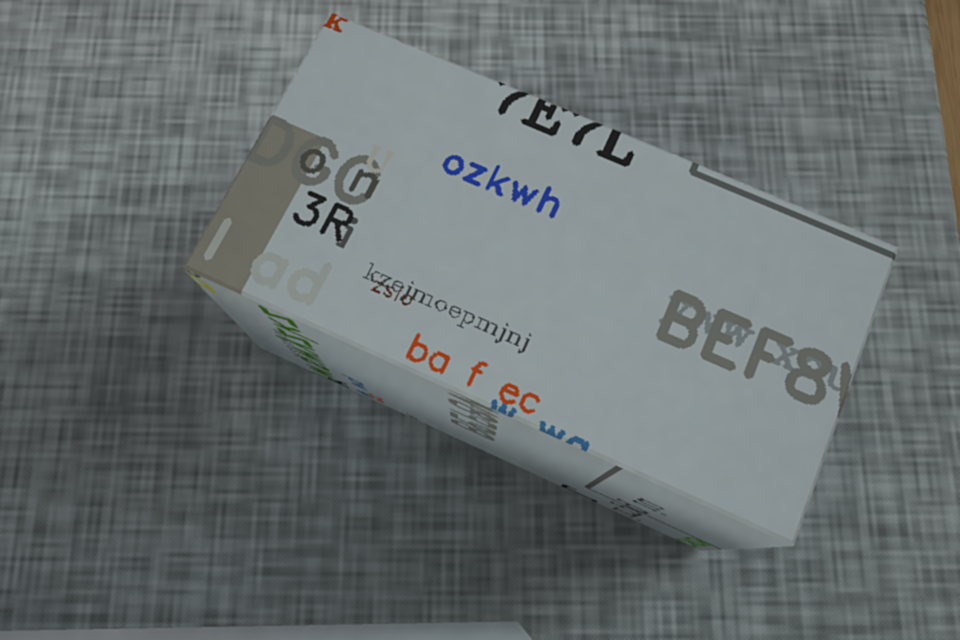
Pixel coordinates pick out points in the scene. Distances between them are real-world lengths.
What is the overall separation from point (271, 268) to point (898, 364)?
0.605 feet

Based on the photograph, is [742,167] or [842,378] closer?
[842,378]

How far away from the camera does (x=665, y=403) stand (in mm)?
182

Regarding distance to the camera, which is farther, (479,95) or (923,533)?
(923,533)

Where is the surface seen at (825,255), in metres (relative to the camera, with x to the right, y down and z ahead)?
(0.074, -0.014, 0.191)

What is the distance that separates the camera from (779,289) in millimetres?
189

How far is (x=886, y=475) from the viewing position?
0.832ft

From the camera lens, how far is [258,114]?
0.922 feet

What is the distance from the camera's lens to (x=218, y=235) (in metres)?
0.19

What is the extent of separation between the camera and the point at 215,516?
24.8cm

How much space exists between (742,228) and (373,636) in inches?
4.79

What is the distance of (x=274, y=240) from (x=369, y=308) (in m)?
0.03

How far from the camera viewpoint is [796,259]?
19.1cm

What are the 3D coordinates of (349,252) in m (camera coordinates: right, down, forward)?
(-0.028, -0.014, 0.190)

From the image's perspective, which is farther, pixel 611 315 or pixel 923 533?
pixel 923 533

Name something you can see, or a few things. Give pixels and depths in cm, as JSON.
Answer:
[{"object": "box", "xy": [546, 289], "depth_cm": 18.9}]

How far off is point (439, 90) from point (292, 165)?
0.04 metres

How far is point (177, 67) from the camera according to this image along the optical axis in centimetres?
28.5
